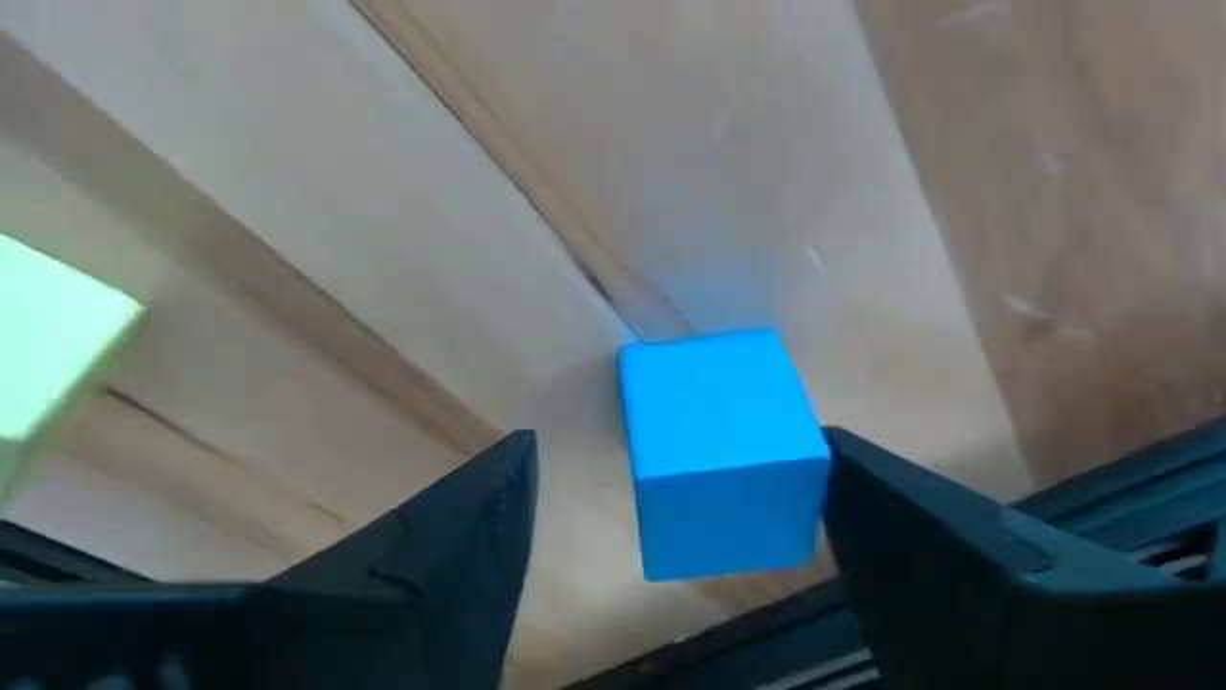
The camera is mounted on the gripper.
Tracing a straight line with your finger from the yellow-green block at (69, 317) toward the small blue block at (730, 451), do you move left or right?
right

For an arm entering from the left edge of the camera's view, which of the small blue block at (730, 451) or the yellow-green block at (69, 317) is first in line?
the yellow-green block

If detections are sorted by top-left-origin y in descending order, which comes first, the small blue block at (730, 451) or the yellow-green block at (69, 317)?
the small blue block

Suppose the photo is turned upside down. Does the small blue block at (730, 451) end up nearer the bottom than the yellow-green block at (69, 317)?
no

